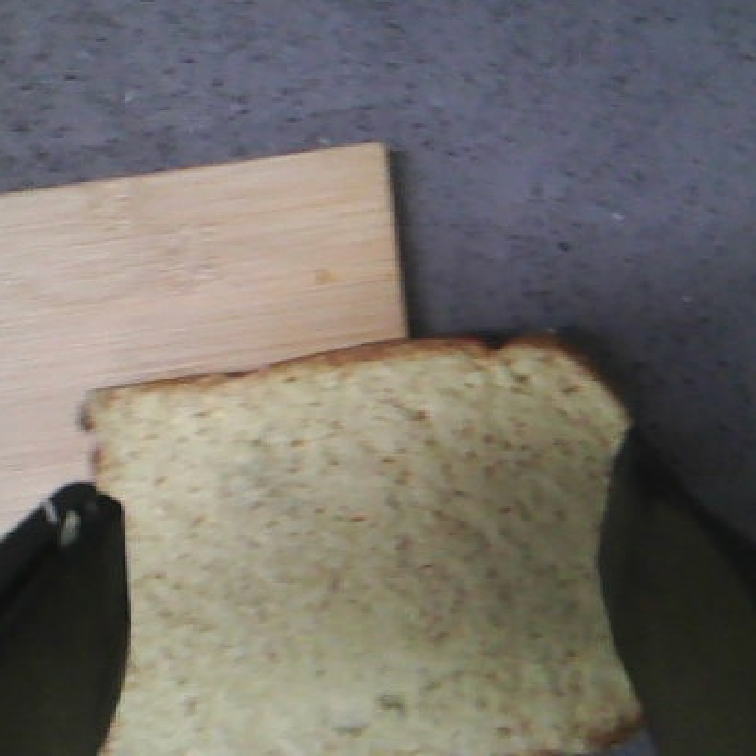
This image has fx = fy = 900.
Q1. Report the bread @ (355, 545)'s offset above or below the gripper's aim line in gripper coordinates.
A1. down 0.074 m

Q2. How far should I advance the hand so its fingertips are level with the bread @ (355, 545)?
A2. 0.101 m

